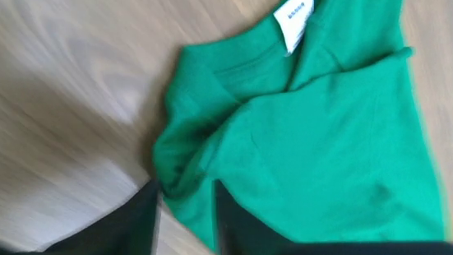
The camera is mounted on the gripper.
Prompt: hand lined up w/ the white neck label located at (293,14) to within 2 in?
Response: Nope.

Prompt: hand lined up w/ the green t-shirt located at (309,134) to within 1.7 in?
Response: Nope.

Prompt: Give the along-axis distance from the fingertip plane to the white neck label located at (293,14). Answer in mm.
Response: 103

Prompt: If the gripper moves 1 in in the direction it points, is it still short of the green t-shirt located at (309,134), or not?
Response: Yep.

